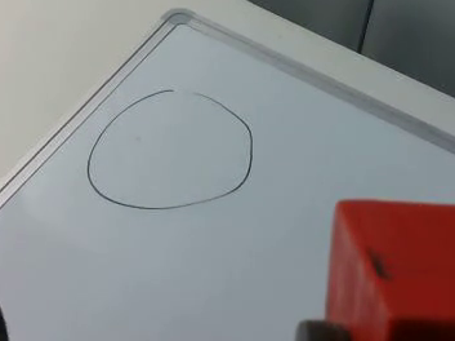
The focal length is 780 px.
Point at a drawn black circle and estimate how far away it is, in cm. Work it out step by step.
Position in the image: (170, 149)
Edge pixels: (90, 149), (253, 149)
Apparent size = 253 - 90 = 163 px
Actual size: about 13.3 cm
Distance = focal length * actual size / apparent size = 780 * 13.3 / 163 = 63.6 cm
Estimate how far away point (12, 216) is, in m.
0.602
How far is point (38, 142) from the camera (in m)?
0.648
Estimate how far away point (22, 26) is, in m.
0.731
